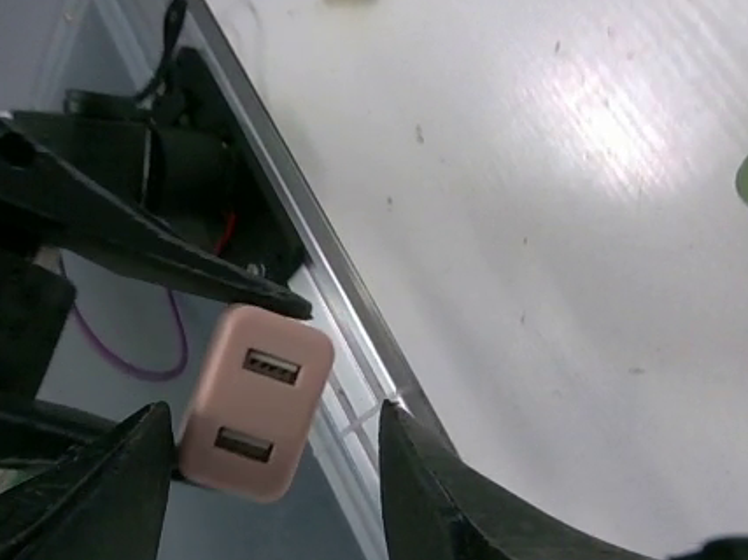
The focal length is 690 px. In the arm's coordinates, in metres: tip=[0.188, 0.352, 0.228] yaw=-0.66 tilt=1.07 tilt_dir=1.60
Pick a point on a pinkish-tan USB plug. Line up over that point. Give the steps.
Pinkish-tan USB plug: pixel (267, 370)
Where the gripper would land: (272, 415)
Offset right in the image: about -0.002 m
Offset up in the image: about 0.010 m
Image right, in the arm's axes = (cos(yaw), sin(yaw)) = (cos(-0.66), sin(-0.66)) = (0.790, -0.613)
Image up, in the arm's axes = (-sin(yaw), cos(yaw)) = (0.613, 0.790)
Move = offset right * image right + offset up * image up = -0.002 * (0.790, -0.613) + 0.010 * (0.613, 0.790) = (0.005, 0.009) m
Target = tip + move = (0.188, 0.352) + (0.005, 0.009) = (0.193, 0.361) m
Distance to move = sqrt(0.005^2 + 0.009^2) = 0.010 m
Lined up before moving (within 0.02 m)? 0.010 < 0.02, so yes
